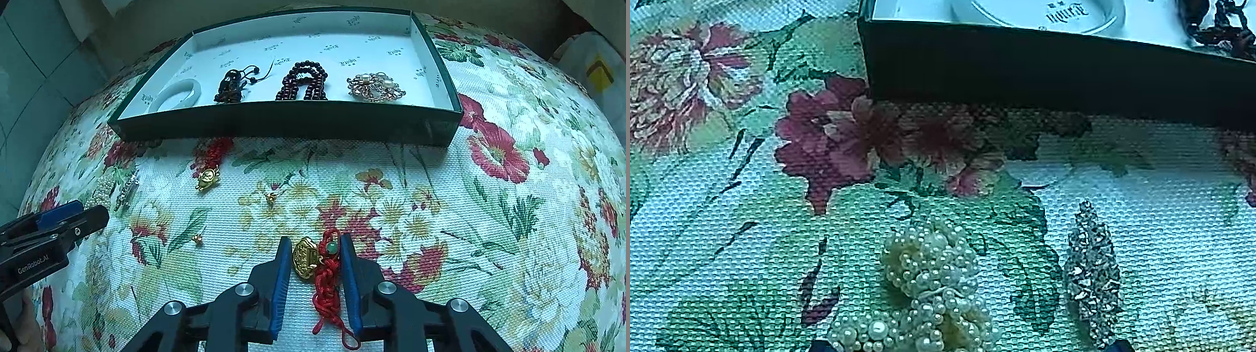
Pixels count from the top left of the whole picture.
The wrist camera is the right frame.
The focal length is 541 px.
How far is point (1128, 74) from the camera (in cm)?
16.0
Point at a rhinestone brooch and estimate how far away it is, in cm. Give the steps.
Pixel: (1093, 276)
Opposite edges: (1064, 276), (1119, 273)
Apparent size = sqrt((1119 - 1064)^2 + (276 - 273)^2) = 55 px
Actual size: about 1.5 cm
Distance = focal length * actual size / apparent size = 541 * 1.5 / 55 = 14.8 cm
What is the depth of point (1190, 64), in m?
0.15
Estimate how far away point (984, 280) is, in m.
0.15
